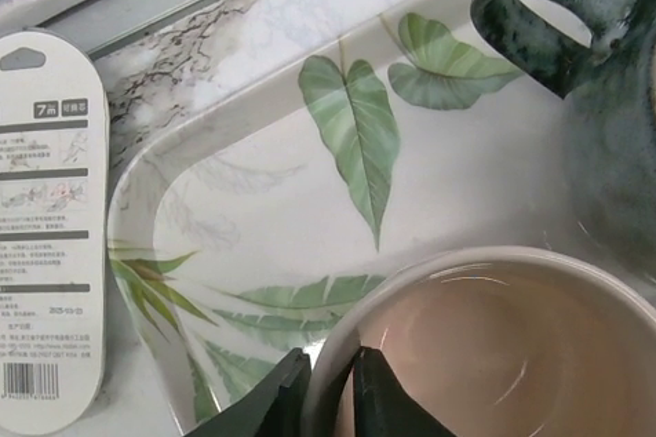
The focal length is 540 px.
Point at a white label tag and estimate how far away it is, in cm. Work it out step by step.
Pixel: (26, 127)
Edge pixels: (26, 32), (26, 433)
Size in pixels = 433 - 32 = 401 px
Physical size ≈ 16.9 cm
Depth = focal length · physical size / size in pixels = 540 · 16.9 / 401 = 22.8 cm
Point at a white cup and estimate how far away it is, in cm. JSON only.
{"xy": [525, 348], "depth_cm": 18.1}
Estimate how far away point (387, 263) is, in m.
0.211
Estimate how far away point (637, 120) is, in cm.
11.6
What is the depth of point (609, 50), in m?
0.126
